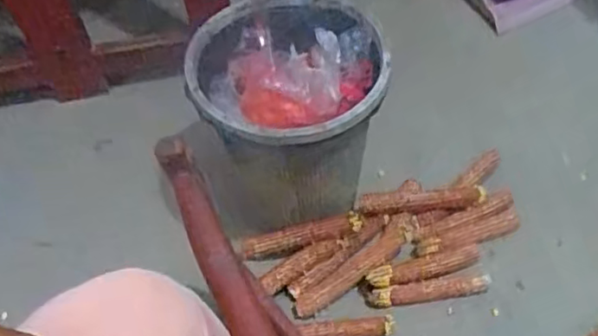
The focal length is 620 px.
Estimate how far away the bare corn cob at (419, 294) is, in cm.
95.6
